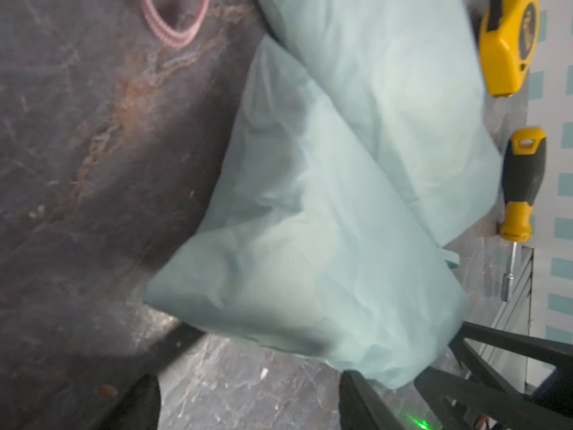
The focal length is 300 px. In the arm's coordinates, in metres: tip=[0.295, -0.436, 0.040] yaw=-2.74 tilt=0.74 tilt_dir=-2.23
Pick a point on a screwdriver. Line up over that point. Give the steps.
Screwdriver: at (525, 146)
Spot straight below the gripper: (208, 360)
Offset right in the image ≈ 0.332 m
Offset up in the image ≈ 0.093 m
Image right, in the arm's axes = (cos(yaw), sin(yaw)) = (cos(-2.74), sin(-2.74)) = (-0.920, -0.391)
Image up, in the arm's axes = (-sin(yaw), cos(yaw)) = (0.391, -0.920)
Move = offset right × image right + offset up × image up = 0.332 × (-0.920, -0.391) + 0.093 × (0.391, -0.920) = (-0.269, -0.215) m
Target = tip + move = (0.295, -0.436) + (-0.269, -0.215) = (0.026, -0.651) m
Distance to move = √((-0.269)² + (-0.215)²) = 0.344 m
Lined up already (within 0.02 m)? 0.344 ≥ 0.02, so no
